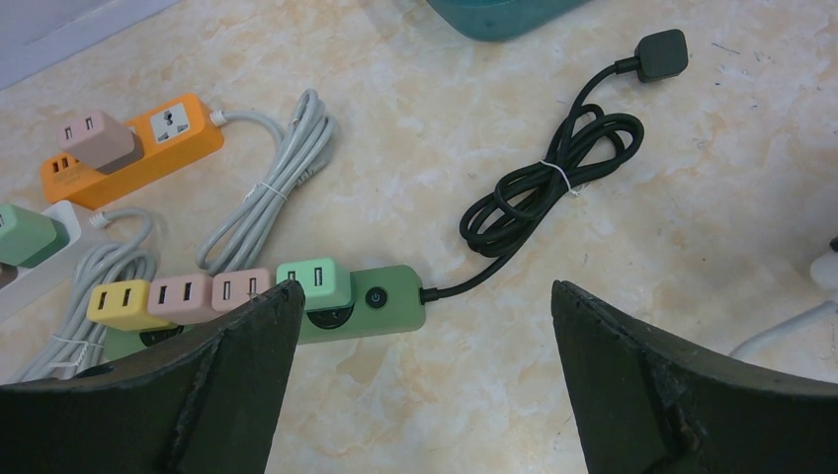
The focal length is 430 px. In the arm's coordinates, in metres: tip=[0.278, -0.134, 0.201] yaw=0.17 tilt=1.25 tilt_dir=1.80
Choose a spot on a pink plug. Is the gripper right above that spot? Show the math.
Pink plug: pixel (179, 293)
Going straight down, the gripper lands at: (466, 353)
Offset right in the picture: about -0.182 m
Offset up in the picture: about 0.030 m
Picture right, in the arm's axes = (cos(yaw), sin(yaw)) = (cos(0.17), sin(0.17)) = (0.986, 0.169)
Picture up, in the arm's axes = (-sin(yaw), cos(yaw)) = (-0.169, 0.986)
Move = offset right * picture right + offset up * picture up = -0.182 * (0.986, 0.169) + 0.030 * (-0.169, 0.986) = (-0.185, -0.001) m
Target = tip + move = (0.278, -0.134) + (-0.185, -0.001) = (0.093, -0.135) m
Length of the move = sqrt((-0.185)^2 + (-0.001)^2) = 0.185 m
Lined up (within 0.02 m)? 0.185 >= 0.02, so no
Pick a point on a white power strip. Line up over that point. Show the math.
White power strip: pixel (39, 278)
Going straight down, the gripper lands at: (466, 353)
Offset right in the picture: about -0.366 m
Offset up in the picture: about 0.063 m
Picture right, in the arm's axes = (cos(yaw), sin(yaw)) = (cos(0.17), sin(0.17)) = (0.986, 0.169)
Picture up, in the arm's axes = (-sin(yaw), cos(yaw)) = (-0.169, 0.986)
Move = offset right * picture right + offset up * picture up = -0.366 * (0.986, 0.169) + 0.063 * (-0.169, 0.986) = (-0.372, 0.000) m
Target = tip + move = (0.278, -0.134) + (-0.372, 0.000) = (-0.094, -0.134) m
Length of the move = sqrt((-0.372)^2 + 0.000^2) = 0.372 m
Lined up to begin with (within 0.02 m)? 0.372 >= 0.02, so no
